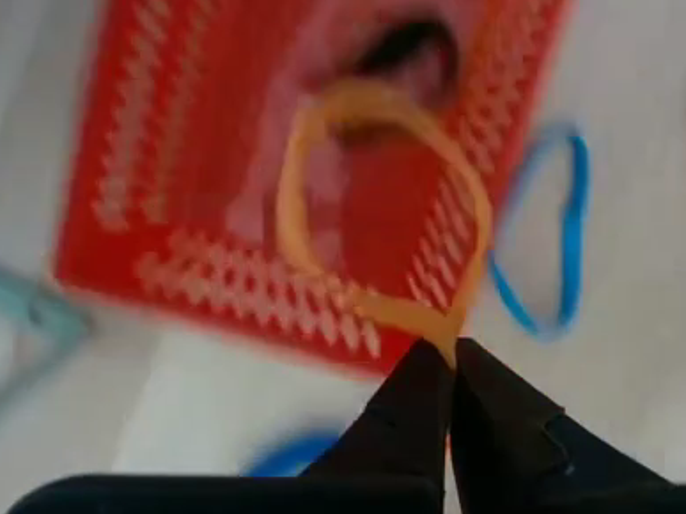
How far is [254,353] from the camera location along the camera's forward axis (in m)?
0.224

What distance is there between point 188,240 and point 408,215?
75mm

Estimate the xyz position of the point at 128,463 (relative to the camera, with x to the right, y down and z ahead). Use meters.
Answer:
(-0.086, 0.083, 0.236)

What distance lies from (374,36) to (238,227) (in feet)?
0.261

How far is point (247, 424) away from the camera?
22.9 cm

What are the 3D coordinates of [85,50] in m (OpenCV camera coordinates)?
(-0.090, -0.072, 0.208)

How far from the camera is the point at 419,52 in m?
0.191

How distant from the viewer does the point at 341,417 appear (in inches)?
8.90

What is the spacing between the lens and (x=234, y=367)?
8.87 inches

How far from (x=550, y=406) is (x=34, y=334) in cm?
21.0

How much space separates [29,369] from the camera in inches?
9.07

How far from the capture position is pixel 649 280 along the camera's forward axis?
208 mm

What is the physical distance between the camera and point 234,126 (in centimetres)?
19.8

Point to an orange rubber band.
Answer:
[289, 204]

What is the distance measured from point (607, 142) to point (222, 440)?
7.31 inches

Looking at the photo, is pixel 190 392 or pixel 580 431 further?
pixel 190 392

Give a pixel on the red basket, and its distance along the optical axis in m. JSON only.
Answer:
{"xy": [171, 116], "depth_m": 0.194}

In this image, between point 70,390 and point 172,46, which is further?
point 70,390

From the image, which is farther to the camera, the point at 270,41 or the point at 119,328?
the point at 119,328
